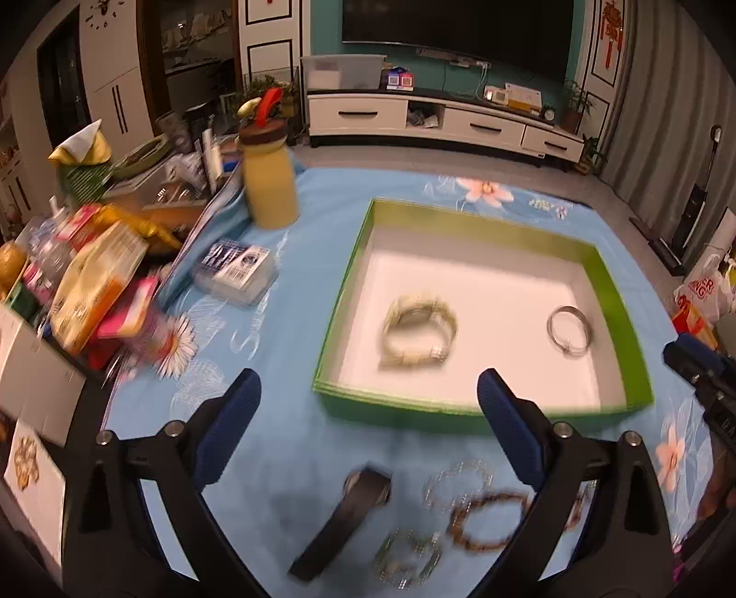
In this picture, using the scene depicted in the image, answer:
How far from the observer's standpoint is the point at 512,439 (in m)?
0.07

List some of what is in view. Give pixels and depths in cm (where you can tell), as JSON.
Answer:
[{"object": "silvery chain bracelet", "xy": [453, 483]}, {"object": "silver bangle", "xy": [569, 330]}, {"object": "brown beaded bracelet", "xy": [490, 522]}, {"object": "black band", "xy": [345, 515]}, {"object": "pale wristwatch", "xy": [419, 331], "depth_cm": 25.7}, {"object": "blue floral cloth", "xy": [313, 230], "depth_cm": 35.9}]

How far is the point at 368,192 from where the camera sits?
1.396 feet

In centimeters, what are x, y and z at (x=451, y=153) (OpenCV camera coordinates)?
(55.8, -92.6, 168.6)

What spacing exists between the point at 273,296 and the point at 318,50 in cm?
194.5

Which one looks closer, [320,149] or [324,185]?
[324,185]

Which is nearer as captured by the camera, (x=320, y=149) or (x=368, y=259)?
(x=368, y=259)

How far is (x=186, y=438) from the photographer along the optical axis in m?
0.06

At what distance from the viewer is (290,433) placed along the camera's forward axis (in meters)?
0.20

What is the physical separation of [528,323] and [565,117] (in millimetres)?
2363

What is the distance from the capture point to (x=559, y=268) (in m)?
0.29

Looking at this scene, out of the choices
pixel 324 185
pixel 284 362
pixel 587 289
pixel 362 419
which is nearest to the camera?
pixel 362 419

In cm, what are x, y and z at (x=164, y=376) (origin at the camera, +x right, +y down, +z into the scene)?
(-19.8, 8.3, 21.3)

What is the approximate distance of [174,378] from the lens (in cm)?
21.4

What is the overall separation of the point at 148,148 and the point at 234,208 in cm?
25.5

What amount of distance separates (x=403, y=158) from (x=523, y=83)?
1213 mm

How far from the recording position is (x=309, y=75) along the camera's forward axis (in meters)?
1.27

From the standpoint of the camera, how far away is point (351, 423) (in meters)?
0.20
